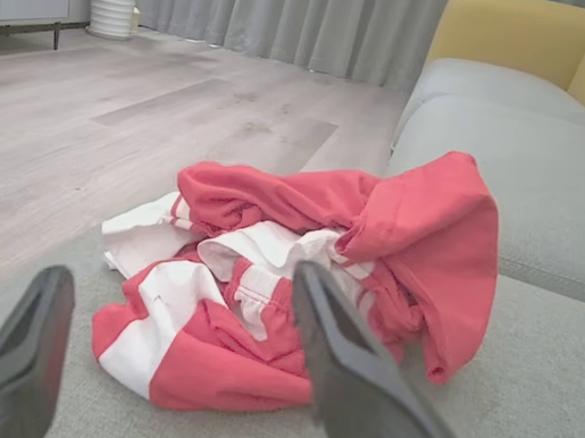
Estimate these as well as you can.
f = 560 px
shallower of pixel 299,157 and pixel 311,129:
pixel 299,157
straight-line distance pixel 22,338 to pixel 311,129:
2.4 m
nearest to cam (pixel 22,338|pixel 82,58):
pixel 22,338
measured depth of pixel 189,47:
3.7 m
further back: pixel 446,302 or pixel 339,18:
pixel 339,18
distance between pixel 339,18 and pixel 189,47:
1.0 m
line length pixel 446,302 to pixel 82,58:
2.7 m
